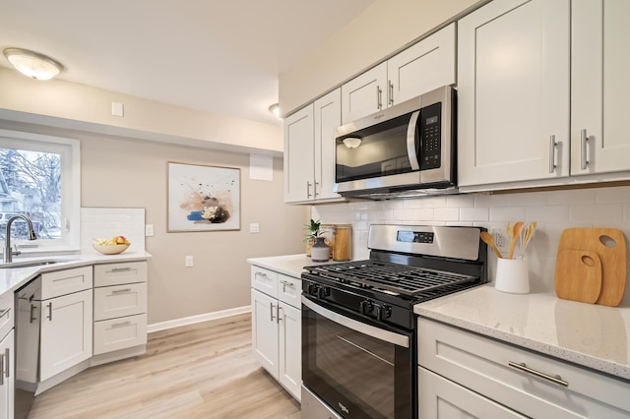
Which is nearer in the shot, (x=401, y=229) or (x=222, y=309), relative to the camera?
(x=401, y=229)

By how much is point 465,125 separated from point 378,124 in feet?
1.48

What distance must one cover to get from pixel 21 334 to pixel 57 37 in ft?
6.17

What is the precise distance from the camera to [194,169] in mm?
3434

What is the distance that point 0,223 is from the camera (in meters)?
2.51

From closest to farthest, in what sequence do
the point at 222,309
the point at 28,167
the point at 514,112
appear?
the point at 514,112 < the point at 28,167 < the point at 222,309

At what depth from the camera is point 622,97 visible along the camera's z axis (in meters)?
0.89

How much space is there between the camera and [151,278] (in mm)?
3160

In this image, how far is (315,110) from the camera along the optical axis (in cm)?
215

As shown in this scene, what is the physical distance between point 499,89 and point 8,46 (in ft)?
10.2

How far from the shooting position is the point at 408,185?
4.68 feet

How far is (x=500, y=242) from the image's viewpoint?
1.40 metres

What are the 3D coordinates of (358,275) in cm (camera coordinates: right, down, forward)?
(23, 34, 147)

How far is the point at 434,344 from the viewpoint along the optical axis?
1013 millimetres

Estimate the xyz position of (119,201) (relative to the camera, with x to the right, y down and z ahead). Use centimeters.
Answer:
(-204, -9, 298)

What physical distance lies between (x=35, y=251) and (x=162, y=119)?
1.66 metres

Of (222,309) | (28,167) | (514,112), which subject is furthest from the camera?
(222,309)

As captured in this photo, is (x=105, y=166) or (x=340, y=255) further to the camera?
(x=105, y=166)

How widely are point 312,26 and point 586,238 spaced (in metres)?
1.85

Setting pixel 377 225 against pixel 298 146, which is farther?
pixel 298 146

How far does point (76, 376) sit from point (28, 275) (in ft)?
3.64

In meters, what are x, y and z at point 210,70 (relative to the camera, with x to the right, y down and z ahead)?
(-0.87, -1.15, 2.37)

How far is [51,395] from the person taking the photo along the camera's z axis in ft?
6.55
